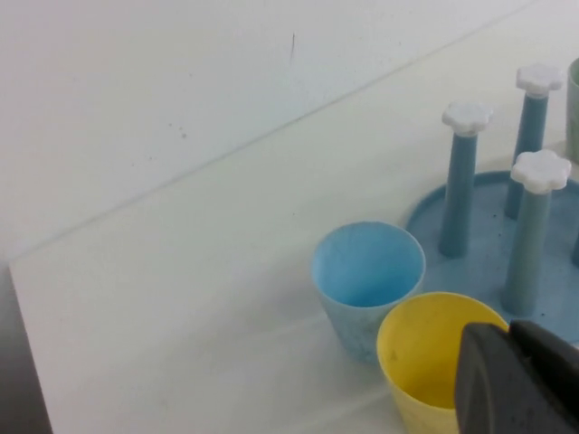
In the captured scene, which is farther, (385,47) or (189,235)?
(385,47)

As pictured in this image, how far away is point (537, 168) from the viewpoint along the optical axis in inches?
13.00

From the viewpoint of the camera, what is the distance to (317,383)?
0.42 meters

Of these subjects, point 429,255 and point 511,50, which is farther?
point 511,50

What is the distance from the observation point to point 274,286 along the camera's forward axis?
0.50m

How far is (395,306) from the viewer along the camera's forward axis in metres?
0.35

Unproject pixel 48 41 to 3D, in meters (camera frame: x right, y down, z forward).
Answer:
(-0.211, -0.163, 0.489)

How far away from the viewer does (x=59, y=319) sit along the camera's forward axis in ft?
1.71

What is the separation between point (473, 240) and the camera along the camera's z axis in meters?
0.48

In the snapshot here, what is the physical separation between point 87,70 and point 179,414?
325 mm

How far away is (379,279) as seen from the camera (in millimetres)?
418

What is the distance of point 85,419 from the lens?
0.44 meters

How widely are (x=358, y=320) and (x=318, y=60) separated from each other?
14.57 inches

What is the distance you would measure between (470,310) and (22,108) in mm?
429

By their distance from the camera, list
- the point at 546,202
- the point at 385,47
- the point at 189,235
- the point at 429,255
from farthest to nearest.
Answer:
1. the point at 385,47
2. the point at 189,235
3. the point at 429,255
4. the point at 546,202

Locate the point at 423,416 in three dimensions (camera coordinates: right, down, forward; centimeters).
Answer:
(8.0, 11.2, 32.1)

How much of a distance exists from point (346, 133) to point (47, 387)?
40.2 cm

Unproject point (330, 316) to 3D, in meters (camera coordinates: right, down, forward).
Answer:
(0.032, 0.066, 0.388)

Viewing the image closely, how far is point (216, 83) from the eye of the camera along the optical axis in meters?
0.59

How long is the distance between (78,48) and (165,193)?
18.0 cm

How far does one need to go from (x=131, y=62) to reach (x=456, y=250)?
0.35 meters

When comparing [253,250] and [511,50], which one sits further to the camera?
[511,50]

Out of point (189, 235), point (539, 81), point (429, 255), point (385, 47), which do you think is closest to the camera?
point (539, 81)
